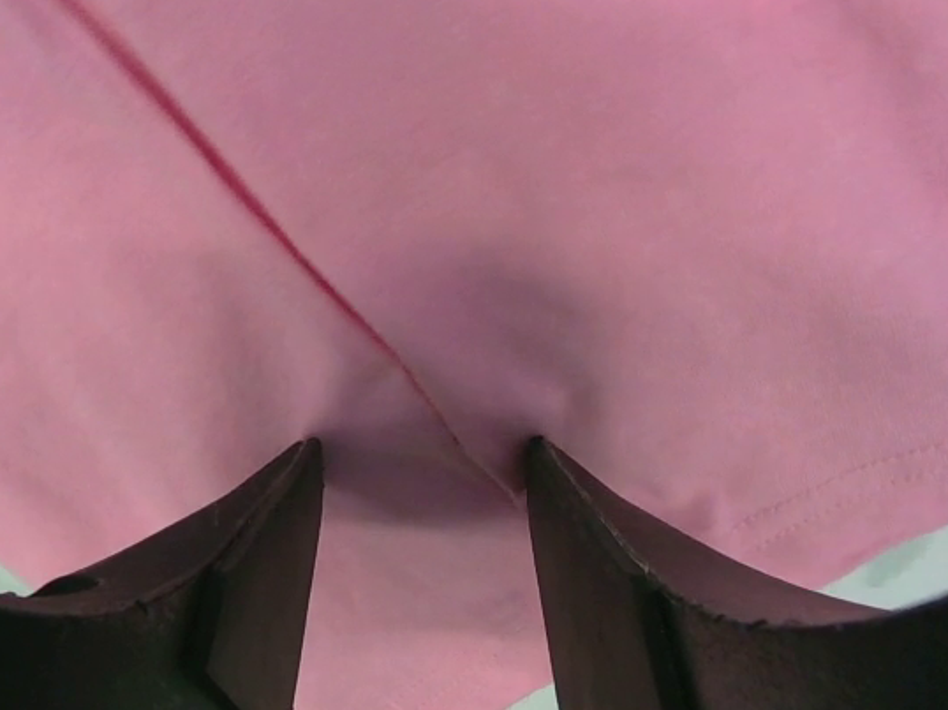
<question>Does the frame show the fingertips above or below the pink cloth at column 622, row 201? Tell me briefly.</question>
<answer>The fingertips appear below the pink cloth at column 622, row 201 in the frame.</answer>
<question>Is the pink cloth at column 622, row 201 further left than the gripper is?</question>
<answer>No.</answer>
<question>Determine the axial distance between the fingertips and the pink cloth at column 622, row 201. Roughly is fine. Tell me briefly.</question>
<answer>It's 2cm.</answer>
